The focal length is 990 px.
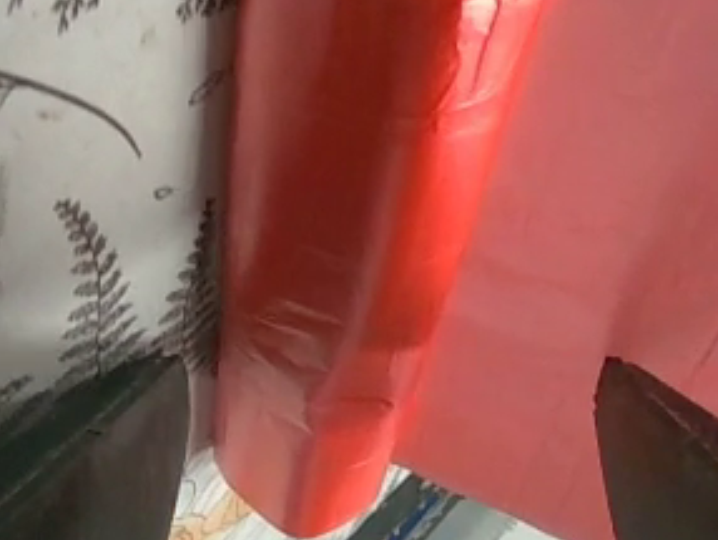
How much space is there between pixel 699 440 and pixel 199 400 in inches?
3.65

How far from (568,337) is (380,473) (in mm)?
43

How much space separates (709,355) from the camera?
0.479ft

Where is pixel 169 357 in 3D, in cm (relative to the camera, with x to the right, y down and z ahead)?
(-2.8, 1.3, 14.6)

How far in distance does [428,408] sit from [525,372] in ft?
0.064

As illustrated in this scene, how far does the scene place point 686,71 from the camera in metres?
0.125

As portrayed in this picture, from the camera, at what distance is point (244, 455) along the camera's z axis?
6.54 inches

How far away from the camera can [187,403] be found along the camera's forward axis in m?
0.155

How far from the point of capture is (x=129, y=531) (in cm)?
12.3

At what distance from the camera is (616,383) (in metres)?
0.138

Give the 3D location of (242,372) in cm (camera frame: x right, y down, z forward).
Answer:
(-1.8, 1.6, 15.1)

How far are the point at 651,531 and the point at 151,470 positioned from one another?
0.214ft

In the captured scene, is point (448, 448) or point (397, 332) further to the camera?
point (448, 448)

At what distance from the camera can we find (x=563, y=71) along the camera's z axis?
0.427 feet

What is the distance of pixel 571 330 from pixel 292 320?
1.73 inches

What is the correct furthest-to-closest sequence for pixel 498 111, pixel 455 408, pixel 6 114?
pixel 455 408 → pixel 498 111 → pixel 6 114

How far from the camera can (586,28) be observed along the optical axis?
0.126 metres

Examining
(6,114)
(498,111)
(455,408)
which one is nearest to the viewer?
(6,114)

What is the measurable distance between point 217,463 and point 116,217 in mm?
75

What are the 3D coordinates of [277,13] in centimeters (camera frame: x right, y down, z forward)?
(-0.9, -2.8, 10.6)

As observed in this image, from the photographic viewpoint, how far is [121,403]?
122 millimetres

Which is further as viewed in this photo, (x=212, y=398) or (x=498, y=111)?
(x=212, y=398)
